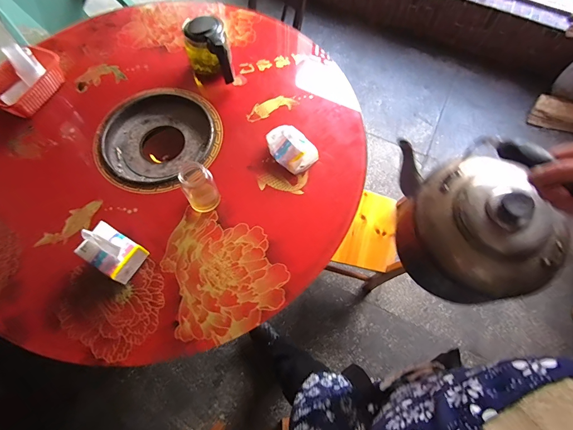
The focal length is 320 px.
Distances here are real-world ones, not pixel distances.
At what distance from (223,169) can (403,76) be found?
5.111 feet

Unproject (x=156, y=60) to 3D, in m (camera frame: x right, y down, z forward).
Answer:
(-0.422, -0.502, 1.054)

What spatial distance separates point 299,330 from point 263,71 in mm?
983

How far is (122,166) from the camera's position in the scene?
927mm

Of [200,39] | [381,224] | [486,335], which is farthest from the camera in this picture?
[486,335]

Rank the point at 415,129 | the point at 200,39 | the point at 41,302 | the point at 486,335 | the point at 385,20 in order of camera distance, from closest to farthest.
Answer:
the point at 41,302 < the point at 200,39 < the point at 486,335 < the point at 415,129 < the point at 385,20

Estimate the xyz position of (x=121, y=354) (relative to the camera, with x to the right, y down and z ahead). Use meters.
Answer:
(-0.353, 0.298, 0.691)

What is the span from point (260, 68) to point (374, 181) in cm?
87.5

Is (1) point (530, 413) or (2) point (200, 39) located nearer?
(1) point (530, 413)

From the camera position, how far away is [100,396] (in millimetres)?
1140

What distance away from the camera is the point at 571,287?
1.443 m

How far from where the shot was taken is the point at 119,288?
2.464 feet

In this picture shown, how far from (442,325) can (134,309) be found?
1.219 metres

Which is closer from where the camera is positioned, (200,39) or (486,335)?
(200,39)

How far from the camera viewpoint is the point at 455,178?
1.559 feet

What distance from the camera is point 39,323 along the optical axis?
0.717m

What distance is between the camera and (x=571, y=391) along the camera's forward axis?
21.0 centimetres

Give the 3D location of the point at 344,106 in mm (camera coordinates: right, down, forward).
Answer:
(177, -331, 984)

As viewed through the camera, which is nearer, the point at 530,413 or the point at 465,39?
the point at 530,413

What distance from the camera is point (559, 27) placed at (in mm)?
1758

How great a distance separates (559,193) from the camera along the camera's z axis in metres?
0.339

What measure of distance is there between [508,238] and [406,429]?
0.984ft

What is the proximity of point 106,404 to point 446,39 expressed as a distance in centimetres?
253.7
